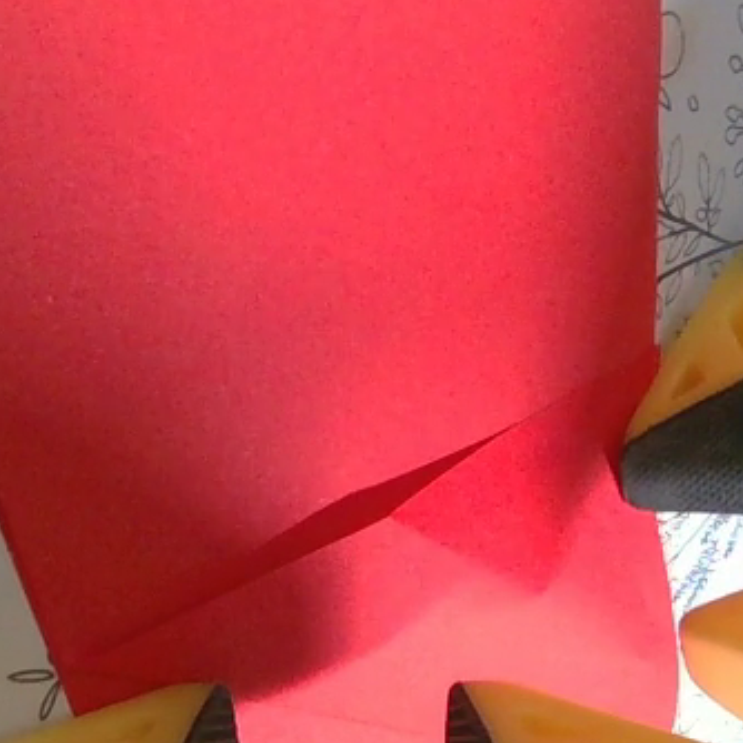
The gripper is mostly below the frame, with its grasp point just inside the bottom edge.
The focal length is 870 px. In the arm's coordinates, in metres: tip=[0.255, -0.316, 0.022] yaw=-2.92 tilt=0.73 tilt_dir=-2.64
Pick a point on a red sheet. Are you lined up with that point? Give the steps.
Red sheet: at (259, 161)
Spot straight below the gripper: (289, 683)
Error right in the image ≈ -0.003 m
Error up in the image ≈ 0.058 m
Image right, in the arm's axes = (cos(yaw), sin(yaw)) = (cos(-2.92), sin(-2.92)) = (-0.976, -0.220)
Image up, in the arm's axes = (-sin(yaw), cos(yaw)) = (0.220, -0.976)
Move = error right × image right + error up × image up = -0.003 × (-0.976, -0.220) + 0.058 × (0.220, -0.976) = (0.016, -0.056) m
New position = tip + move = (0.255, -0.316) + (0.016, -0.056) = (0.271, -0.372) m
Distance to move = √(0.016² + (-0.056)²) = 0.058 m
Lined up (within 0.02 m)? 0.058 ≥ 0.02, so no
